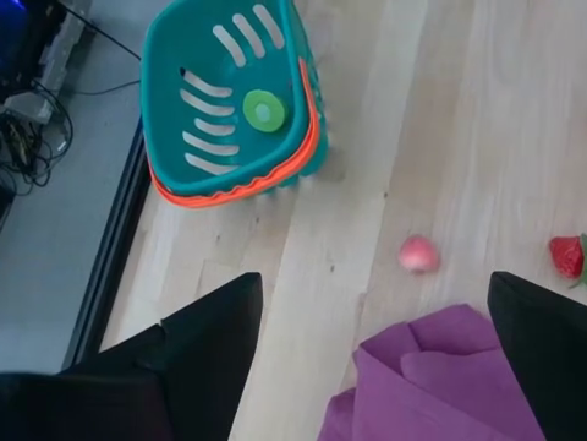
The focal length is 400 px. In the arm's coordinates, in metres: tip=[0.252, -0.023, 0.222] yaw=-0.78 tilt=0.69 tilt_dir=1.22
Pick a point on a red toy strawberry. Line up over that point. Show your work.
Red toy strawberry: pixel (586, 263)
Where the gripper would land: (447, 318)
Gap right in the picture ~ 0.098 m
Gap up in the picture ~ 0.034 m
Picture right, in the arm's axes = (cos(yaw), sin(yaw)) = (cos(-0.78), sin(-0.78)) = (0.711, -0.703)
Picture up, in the arm's axes = (-sin(yaw), cos(yaw)) = (0.703, 0.711)
Move = gap right * picture right + gap up * picture up = 0.098 * (0.711, -0.703) + 0.034 * (0.703, 0.711) = (0.094, -0.045) m
Goal = tip + move = (0.252, -0.023) + (0.094, -0.045) = (0.346, -0.068) m
Distance to move = sqrt(0.094**2 + (-0.045)**2) = 0.104 m
Lined up already (within 0.02 m)? 0.104 >= 0.02, so no
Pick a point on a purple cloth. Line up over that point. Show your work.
Purple cloth: pixel (435, 392)
Where the gripper would land: (447, 318)
Gap right in the picture ~ -0.007 m
Gap up in the picture ~ -0.049 m
Picture right, in the arm's axes = (cos(yaw), sin(yaw)) = (cos(-0.78), sin(-0.78)) = (0.711, -0.703)
Picture up, in the arm's axes = (-sin(yaw), cos(yaw)) = (0.703, 0.711)
Move = gap right * picture right + gap up * picture up = -0.007 * (0.711, -0.703) + (-0.049) * (0.703, 0.711) = (-0.039, -0.030) m
Goal = tip + move = (0.252, -0.023) + (-0.039, -0.030) = (0.213, -0.053) m
Distance to move = sqrt((-0.039)**2 + (-0.030)**2) = 0.049 m
Lined up already (within 0.02 m)? 0.049 >= 0.02, so no
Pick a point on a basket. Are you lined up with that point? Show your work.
Basket: pixel (232, 103)
Where the gripper would land: (447, 318)
Gap right in the picture ~ -0.225 m
Gap up in the picture ~ 0.246 m
Picture right, in the arm's axes = (cos(yaw), sin(yaw)) = (cos(-0.78), sin(-0.78)) = (0.711, -0.703)
Picture up, in the arm's axes = (-sin(yaw), cos(yaw)) = (0.703, 0.711)
Move = gap right * picture right + gap up * picture up = -0.225 * (0.711, -0.703) + 0.246 * (0.703, 0.711) = (0.013, 0.333) m
Goal = tip + move = (0.252, -0.023) + (0.013, 0.333) = (0.265, 0.310) m
Distance to move = sqrt(0.013**2 + 0.333**2) = 0.333 m
Lined up (within 0.02 m)? 0.333 >= 0.02, so no
